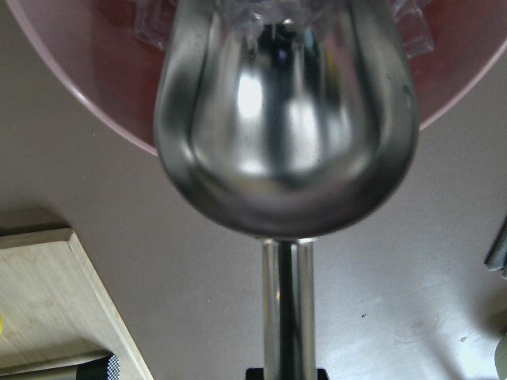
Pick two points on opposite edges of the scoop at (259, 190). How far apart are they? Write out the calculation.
Real size ~ 7.7 cm
Opposite edges: (179, 190), (392, 190)
Apparent size = 392 - 179 = 213 px
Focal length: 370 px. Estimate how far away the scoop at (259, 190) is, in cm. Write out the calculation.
Distance from the camera = focal length * real size / apparent size = 370 * 7.7 / 213 = 13.4 cm
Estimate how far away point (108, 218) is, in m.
0.301
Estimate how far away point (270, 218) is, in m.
0.122
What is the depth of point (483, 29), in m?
0.160
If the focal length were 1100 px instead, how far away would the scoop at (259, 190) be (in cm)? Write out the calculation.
Distance from the camera = focal length * real size / apparent size = 1100 * 7.7 / 213 = 39.8 cm
